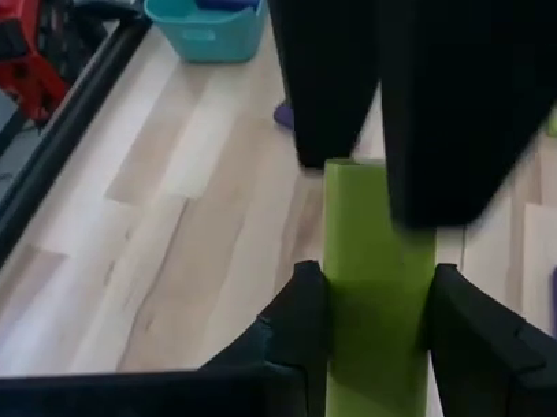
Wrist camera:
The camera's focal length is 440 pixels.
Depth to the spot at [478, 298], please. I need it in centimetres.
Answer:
8.1 cm
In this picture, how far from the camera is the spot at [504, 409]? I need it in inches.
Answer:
2.3 in
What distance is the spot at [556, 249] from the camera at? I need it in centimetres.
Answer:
30.9 cm
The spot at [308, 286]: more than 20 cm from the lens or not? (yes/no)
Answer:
no
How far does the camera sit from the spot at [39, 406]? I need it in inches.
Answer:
1.5 in
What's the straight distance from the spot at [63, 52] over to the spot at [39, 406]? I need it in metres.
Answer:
1.758 m
